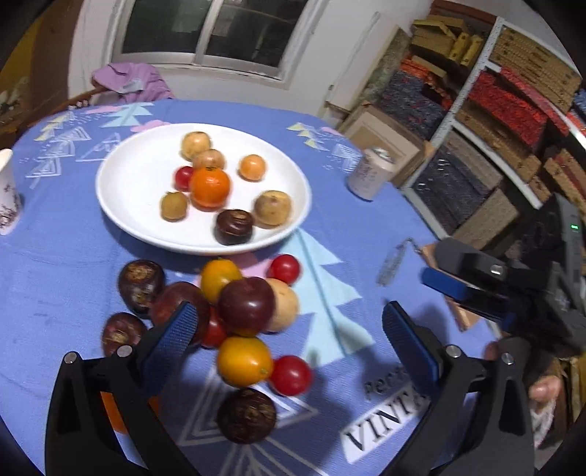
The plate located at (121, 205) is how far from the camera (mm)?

177

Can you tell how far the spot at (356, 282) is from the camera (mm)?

250

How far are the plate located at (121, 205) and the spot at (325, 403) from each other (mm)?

260

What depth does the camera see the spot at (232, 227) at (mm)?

195

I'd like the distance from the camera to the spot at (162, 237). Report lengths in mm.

183

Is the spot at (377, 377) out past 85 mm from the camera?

yes

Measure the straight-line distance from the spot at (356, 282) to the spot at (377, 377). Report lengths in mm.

111

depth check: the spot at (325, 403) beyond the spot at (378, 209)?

no

